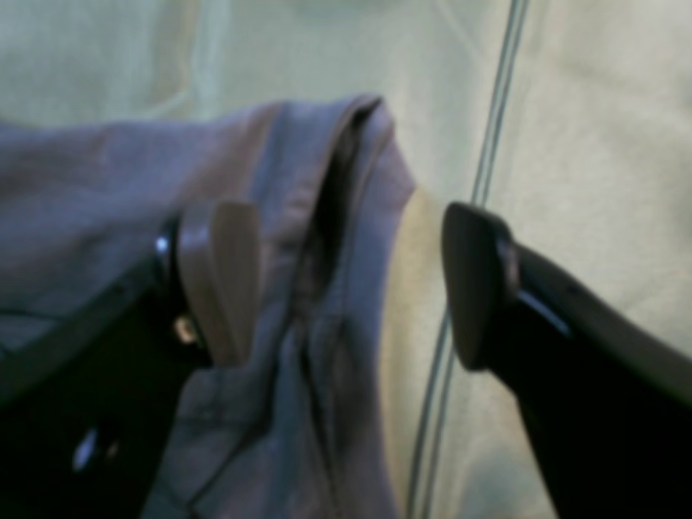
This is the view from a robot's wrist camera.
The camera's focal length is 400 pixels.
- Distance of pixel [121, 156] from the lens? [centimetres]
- 12.7 cm
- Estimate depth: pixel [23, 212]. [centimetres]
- 12.1 cm
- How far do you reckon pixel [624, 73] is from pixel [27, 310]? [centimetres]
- 25.8 cm
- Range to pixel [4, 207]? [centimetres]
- 12.1 cm
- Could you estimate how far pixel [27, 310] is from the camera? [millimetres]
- 120 mm
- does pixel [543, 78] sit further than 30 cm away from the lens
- no
